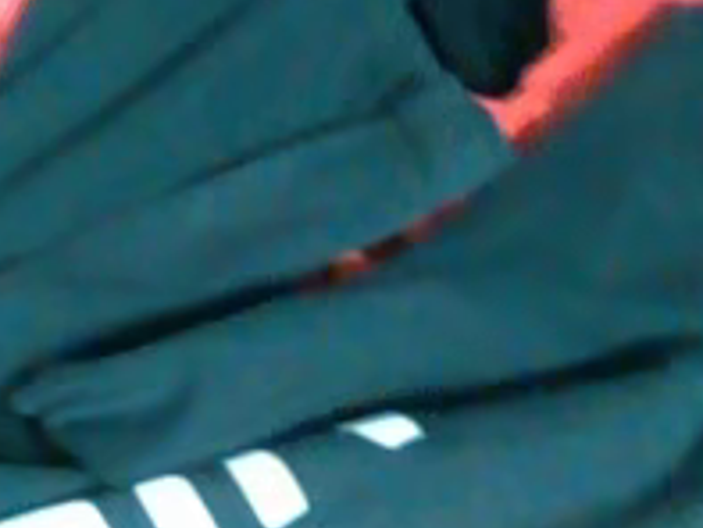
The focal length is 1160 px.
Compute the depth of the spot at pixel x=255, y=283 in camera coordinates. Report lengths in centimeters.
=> Depth: 42.4 cm.
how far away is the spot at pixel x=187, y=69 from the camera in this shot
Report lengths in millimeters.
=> Around 454 mm.
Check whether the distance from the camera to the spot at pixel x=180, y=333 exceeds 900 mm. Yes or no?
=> no
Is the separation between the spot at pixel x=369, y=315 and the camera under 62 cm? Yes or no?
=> yes
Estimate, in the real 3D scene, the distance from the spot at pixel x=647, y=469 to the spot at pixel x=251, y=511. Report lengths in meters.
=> Approximately 0.139 m.
